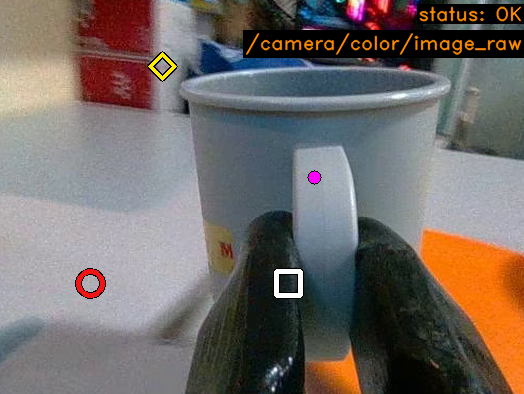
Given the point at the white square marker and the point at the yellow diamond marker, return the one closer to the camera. the point at the white square marker
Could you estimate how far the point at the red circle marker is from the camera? 263 millimetres
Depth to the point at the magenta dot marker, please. 88 millimetres
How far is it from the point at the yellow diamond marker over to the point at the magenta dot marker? 785 millimetres
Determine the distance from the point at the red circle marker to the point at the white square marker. 226 millimetres
